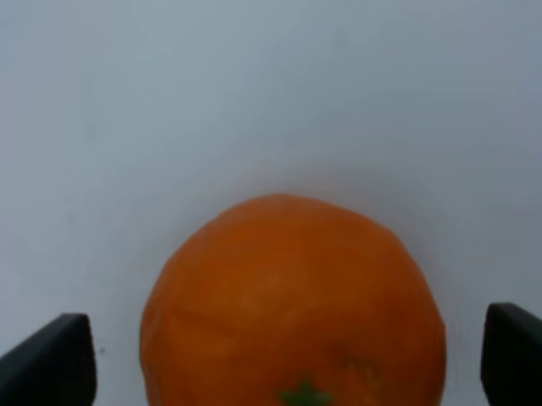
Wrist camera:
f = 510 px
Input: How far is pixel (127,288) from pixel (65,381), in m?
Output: 0.049 m
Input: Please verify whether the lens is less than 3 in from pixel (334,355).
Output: no
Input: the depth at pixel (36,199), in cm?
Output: 14.5 cm
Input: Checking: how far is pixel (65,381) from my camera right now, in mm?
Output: 105 mm
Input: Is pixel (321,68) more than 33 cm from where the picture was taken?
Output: no
